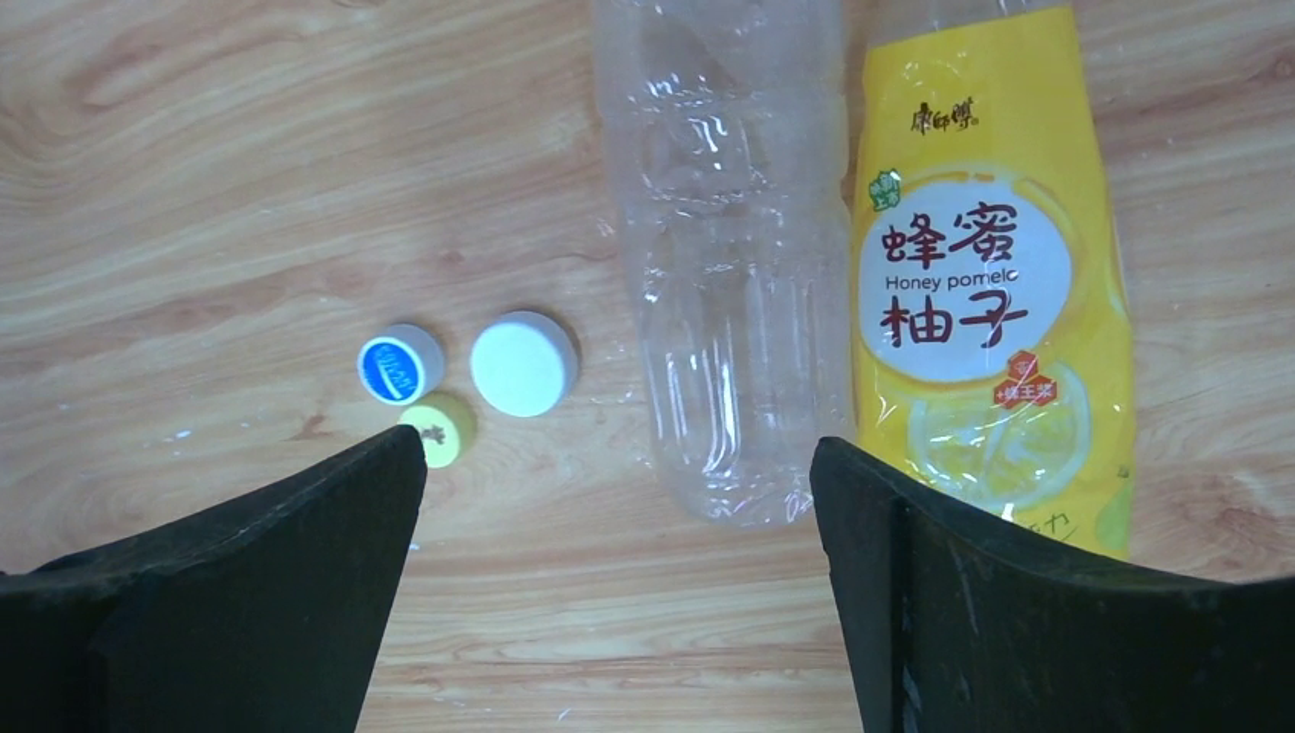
Compared to 57 millimetres, is the white cap at (x=524, y=350) wider? Answer yes or no. no
Based on this photo, what's the distance between the yellow cap at (x=443, y=420) and the yellow bottle at (x=991, y=313)? 198 millimetres
